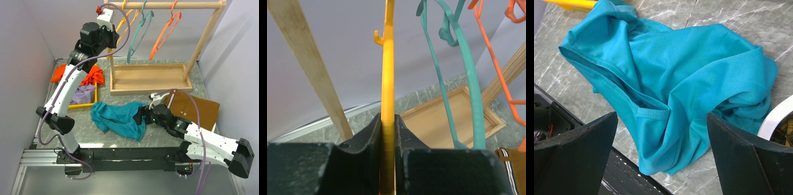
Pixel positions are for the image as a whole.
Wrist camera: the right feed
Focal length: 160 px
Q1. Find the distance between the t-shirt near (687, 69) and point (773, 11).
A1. 6.5 inches

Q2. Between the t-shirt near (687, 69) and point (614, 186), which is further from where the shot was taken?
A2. point (614, 186)

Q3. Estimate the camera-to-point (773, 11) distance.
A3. 9.9 inches

